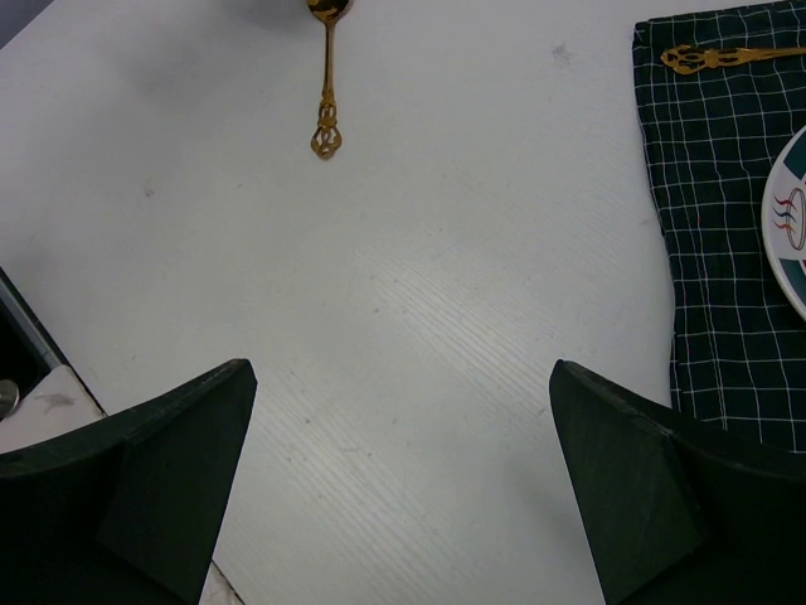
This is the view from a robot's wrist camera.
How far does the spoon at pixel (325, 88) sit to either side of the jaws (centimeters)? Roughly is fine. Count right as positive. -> -6
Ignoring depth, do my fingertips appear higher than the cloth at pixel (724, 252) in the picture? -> no
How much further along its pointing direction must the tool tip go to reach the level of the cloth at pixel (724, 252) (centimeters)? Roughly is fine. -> 14
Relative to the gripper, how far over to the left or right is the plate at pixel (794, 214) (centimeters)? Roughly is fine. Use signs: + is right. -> 24
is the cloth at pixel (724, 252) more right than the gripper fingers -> yes
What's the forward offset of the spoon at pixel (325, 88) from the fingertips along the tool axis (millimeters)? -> 323
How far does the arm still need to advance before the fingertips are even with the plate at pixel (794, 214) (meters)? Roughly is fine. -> 0.16
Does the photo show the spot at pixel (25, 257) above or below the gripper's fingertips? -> above
